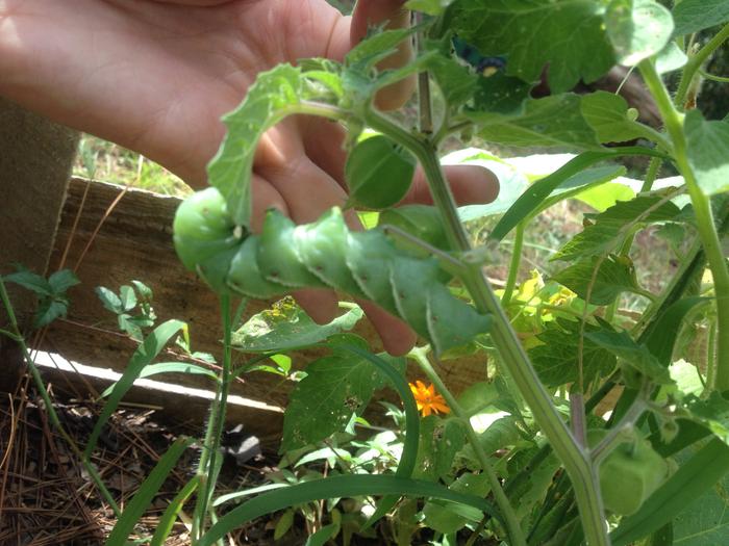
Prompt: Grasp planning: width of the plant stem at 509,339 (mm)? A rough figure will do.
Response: 5 mm or so.

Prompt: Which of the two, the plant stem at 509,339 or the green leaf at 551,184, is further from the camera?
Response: The green leaf lies farther out.

